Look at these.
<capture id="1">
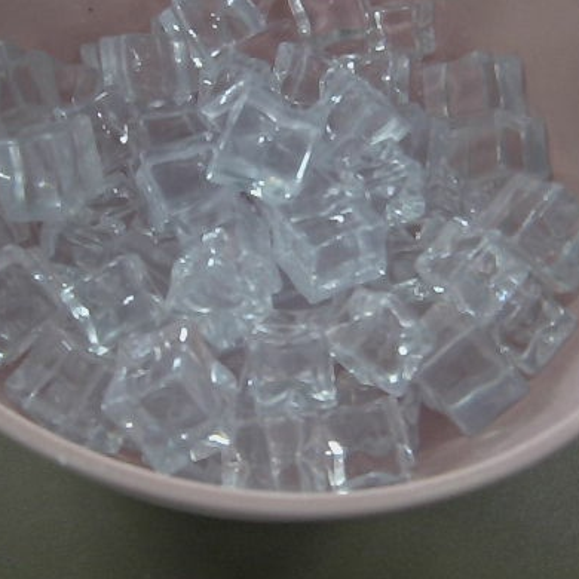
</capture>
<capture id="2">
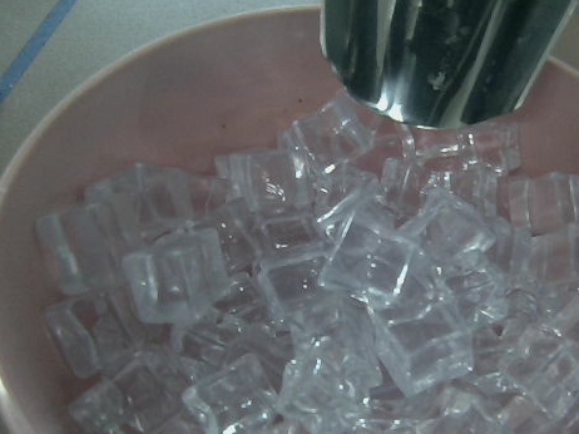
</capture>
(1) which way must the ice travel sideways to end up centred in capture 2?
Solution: right
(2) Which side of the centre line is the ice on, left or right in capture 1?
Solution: left
